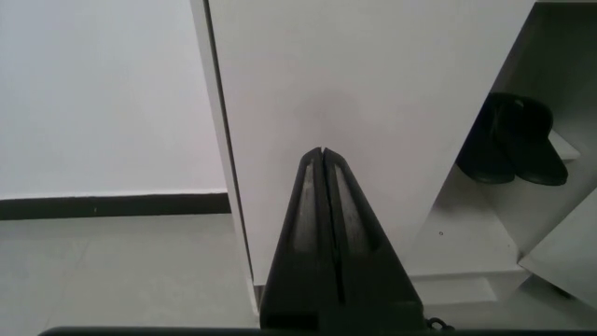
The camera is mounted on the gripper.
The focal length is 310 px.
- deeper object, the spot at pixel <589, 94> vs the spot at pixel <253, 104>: The spot at pixel <589, 94>.
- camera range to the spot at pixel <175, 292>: 23.6 in.
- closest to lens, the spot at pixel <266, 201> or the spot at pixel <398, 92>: The spot at pixel <398, 92>.
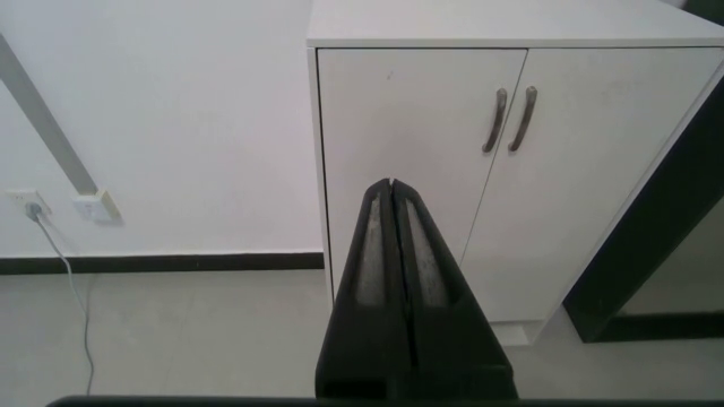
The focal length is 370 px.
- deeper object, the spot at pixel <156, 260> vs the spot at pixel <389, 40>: The spot at pixel <156, 260>.
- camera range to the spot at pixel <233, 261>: 39.8 in.
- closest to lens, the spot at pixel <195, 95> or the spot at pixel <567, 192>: The spot at pixel <567, 192>.
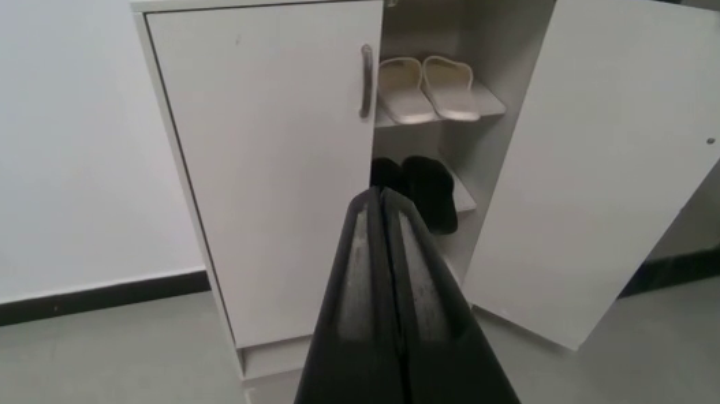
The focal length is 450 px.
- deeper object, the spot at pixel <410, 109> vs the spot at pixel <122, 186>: The spot at pixel <122, 186>.
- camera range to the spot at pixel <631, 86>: 21.4 in.
